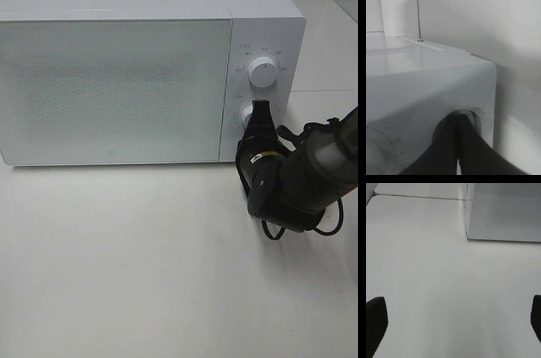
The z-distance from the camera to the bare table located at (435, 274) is 478 mm.
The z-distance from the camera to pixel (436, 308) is 417 mm.
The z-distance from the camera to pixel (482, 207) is 463 mm.
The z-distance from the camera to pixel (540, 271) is 497 mm.
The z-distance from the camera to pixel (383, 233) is 565 mm.
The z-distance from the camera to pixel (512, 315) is 413 mm.
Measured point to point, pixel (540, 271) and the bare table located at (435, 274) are 237 mm apart.
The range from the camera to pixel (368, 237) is 551 mm.
